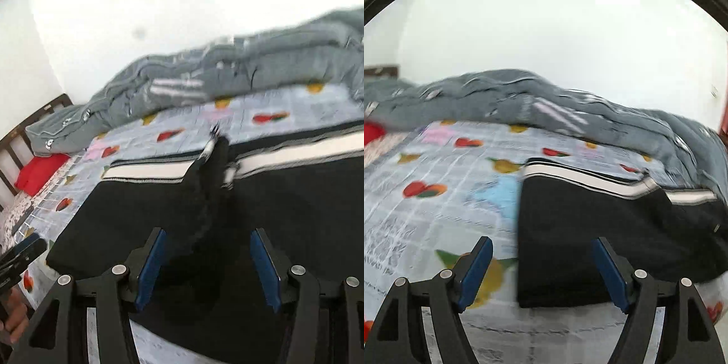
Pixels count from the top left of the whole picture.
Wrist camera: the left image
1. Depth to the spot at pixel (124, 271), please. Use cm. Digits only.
8
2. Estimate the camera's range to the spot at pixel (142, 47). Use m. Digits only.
0.73
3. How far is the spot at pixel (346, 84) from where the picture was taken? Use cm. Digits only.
28
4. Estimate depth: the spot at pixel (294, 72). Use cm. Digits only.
34
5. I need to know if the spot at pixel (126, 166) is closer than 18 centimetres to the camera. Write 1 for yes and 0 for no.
0
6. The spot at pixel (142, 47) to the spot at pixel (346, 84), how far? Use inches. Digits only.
32
